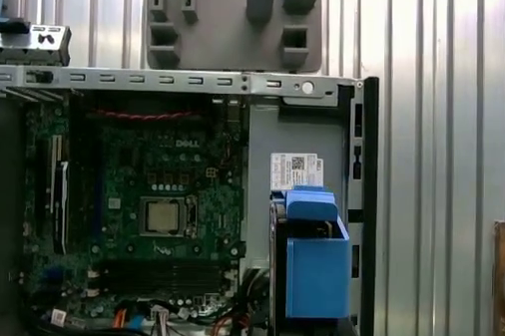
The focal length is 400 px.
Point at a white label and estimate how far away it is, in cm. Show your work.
Position in the image: (291, 169)
Edge pixels: (270, 171), (322, 171)
Size in the image = 322 - 270 = 52 px
True size ≈ 4.2 cm
Distance from the camera = focal length × true size / size in the image = 400 × 4.2 / 52 = 32.3 cm
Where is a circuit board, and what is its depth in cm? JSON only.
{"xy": [134, 199], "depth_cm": 44.7}
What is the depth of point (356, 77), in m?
0.486
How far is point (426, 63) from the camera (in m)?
0.492
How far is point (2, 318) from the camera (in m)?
0.409
